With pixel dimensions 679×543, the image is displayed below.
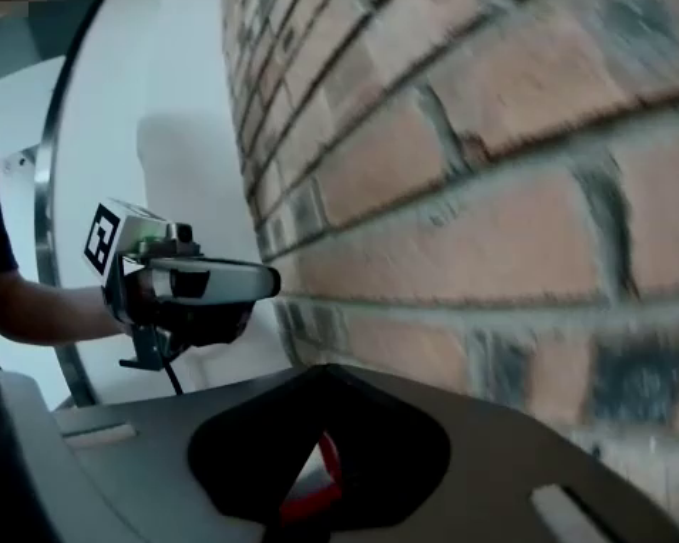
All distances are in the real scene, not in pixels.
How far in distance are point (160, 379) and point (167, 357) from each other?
400 millimetres

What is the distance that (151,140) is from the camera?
291 mm

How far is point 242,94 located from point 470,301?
43.1 centimetres

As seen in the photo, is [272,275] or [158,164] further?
[158,164]

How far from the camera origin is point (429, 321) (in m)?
0.122

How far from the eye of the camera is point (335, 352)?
0.231 metres

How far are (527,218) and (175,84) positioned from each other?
633 mm

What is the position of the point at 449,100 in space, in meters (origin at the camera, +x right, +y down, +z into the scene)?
(0.051, -0.078, 0.077)

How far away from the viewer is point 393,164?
114 millimetres

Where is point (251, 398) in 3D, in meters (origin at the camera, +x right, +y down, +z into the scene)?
(-0.030, 0.044, 0.065)

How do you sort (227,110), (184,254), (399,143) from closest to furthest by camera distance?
(399,143) < (184,254) < (227,110)

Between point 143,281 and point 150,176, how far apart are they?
314 mm

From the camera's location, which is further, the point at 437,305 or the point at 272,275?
the point at 272,275

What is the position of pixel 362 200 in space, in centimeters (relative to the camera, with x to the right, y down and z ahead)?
(1.6, -4.8, 14.2)

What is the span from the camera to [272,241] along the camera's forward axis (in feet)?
1.000

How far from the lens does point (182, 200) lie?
13.03 inches

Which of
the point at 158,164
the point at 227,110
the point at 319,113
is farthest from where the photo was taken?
the point at 227,110

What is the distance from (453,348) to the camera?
11.2 cm

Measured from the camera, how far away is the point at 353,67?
109 mm

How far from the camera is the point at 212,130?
1.139 feet

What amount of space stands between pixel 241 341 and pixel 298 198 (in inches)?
11.82

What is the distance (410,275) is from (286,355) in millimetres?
346

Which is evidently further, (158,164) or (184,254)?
(158,164)
